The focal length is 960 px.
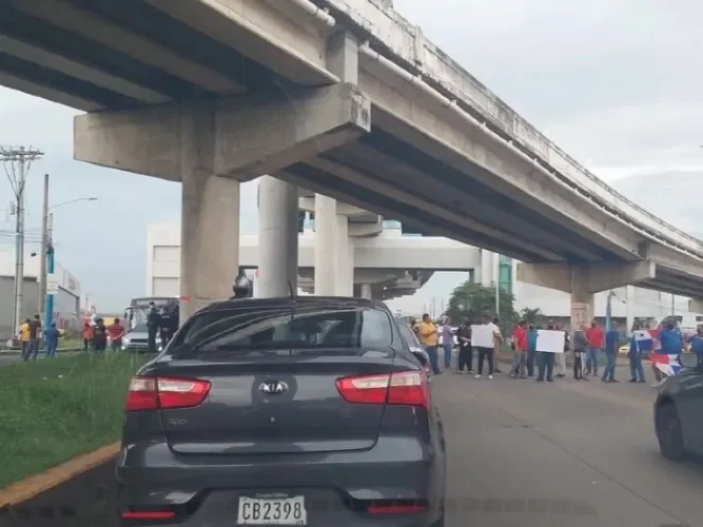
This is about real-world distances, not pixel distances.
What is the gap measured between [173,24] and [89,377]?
5.98 m

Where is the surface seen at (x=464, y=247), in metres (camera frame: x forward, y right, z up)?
(70.41, 8.24, 1.19)

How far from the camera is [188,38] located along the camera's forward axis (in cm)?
1674

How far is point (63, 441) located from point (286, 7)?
967cm

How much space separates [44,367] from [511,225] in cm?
2435

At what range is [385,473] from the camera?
5290 millimetres

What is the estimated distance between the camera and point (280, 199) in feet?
111

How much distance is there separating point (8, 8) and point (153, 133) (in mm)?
5919

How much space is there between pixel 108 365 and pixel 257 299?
10.5 metres

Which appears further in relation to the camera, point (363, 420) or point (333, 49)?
point (333, 49)

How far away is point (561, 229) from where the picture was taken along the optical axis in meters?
38.8

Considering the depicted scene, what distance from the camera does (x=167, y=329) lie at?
2743 cm

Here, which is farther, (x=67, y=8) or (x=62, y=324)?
(x=62, y=324)

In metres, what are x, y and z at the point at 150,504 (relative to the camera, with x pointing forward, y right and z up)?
(5.33, -1.11, -1.33)

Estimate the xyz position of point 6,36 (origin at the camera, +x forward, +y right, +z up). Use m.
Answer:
(15.88, -5.69, 3.75)

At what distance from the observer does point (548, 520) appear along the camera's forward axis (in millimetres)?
7189

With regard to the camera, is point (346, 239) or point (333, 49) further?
point (346, 239)

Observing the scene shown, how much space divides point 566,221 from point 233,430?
31.6m

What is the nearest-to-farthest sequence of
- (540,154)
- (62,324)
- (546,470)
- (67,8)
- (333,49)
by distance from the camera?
(546,470), (67,8), (333,49), (540,154), (62,324)

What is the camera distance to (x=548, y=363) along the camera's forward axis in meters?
23.6

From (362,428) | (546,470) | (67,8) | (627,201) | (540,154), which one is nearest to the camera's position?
(362,428)

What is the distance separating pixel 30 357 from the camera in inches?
1245

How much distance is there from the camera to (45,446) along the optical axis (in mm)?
9379
